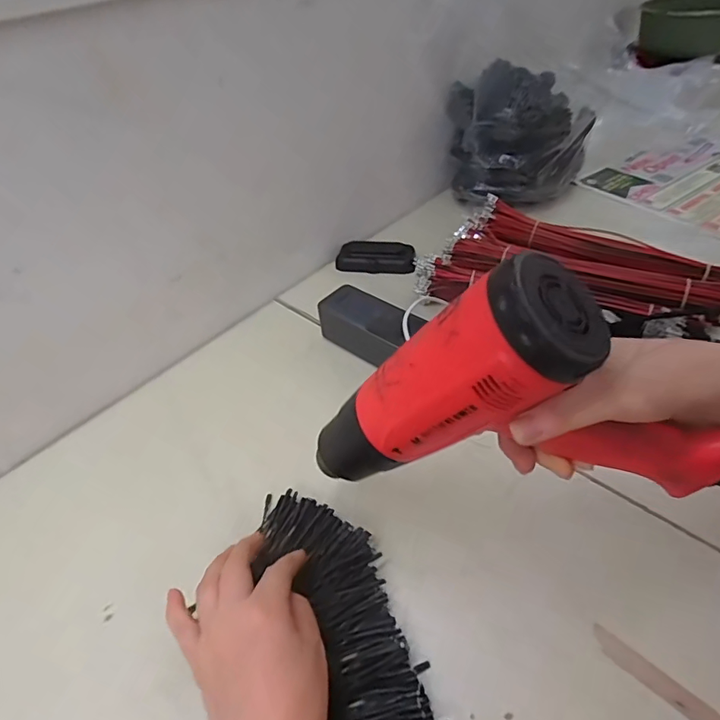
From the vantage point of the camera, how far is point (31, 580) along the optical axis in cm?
40.6

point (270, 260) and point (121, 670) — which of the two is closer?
point (121, 670)

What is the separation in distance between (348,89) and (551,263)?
0.504 m

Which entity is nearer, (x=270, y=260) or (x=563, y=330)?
(x=563, y=330)

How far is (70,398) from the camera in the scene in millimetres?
485

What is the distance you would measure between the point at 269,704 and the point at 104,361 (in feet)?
1.171

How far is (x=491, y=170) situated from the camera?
2.328ft

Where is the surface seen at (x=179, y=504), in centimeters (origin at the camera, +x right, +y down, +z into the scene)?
(-16.7, 13.4, 46.4)

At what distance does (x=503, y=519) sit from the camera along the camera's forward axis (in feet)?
1.369

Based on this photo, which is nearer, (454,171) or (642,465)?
(642,465)

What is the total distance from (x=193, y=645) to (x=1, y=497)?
26.5cm

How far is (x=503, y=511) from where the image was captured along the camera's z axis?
419mm

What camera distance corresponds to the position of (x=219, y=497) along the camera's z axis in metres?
0.474

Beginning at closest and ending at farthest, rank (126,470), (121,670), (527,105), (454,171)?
1. (121,670)
2. (126,470)
3. (527,105)
4. (454,171)

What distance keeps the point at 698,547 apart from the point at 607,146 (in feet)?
2.409

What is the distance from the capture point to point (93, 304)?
1.586 ft

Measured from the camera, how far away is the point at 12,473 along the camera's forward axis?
18.60 inches

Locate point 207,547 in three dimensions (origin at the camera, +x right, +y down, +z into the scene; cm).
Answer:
(-13.2, 16.2, 43.6)

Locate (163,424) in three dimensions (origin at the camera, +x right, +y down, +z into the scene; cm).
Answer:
(-20.1, 6.7, 51.4)

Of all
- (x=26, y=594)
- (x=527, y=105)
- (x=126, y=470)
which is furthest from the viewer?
(x=527, y=105)

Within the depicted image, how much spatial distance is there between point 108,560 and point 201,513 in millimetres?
82

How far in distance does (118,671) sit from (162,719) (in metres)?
0.051

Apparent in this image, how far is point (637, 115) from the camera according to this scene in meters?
0.816
